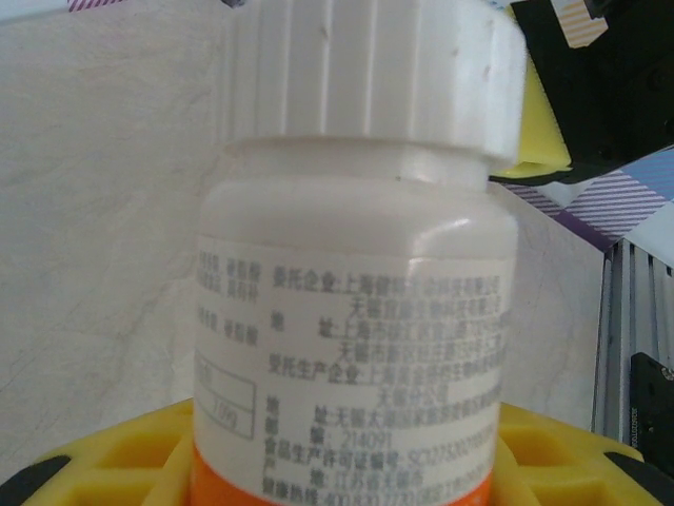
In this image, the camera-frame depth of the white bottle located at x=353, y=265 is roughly 5 cm.
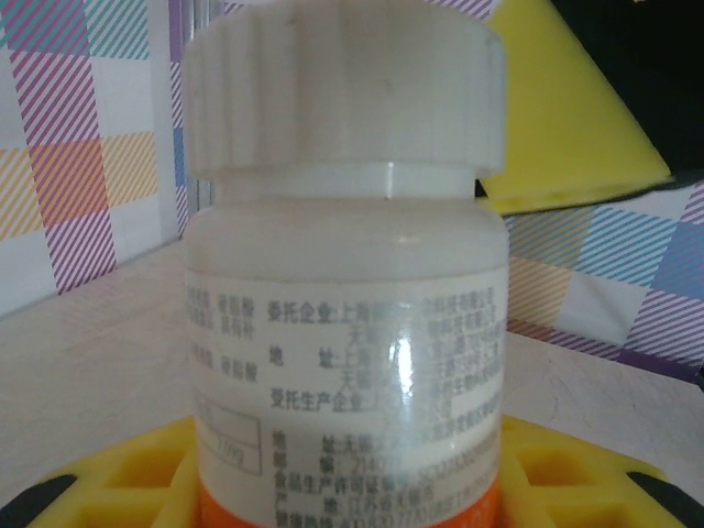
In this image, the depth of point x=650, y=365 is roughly 56 cm.
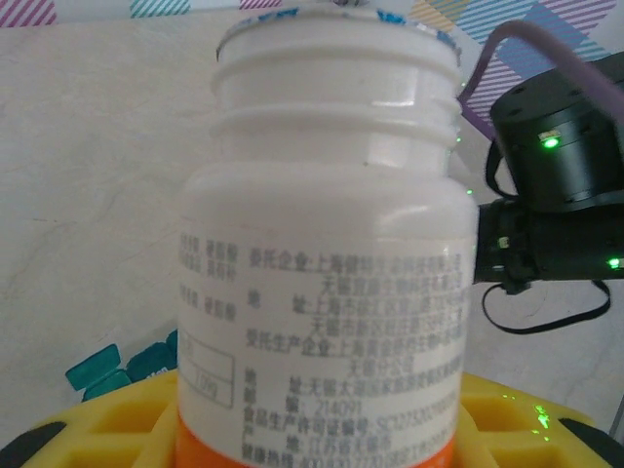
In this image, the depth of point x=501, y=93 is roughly 63 cm.
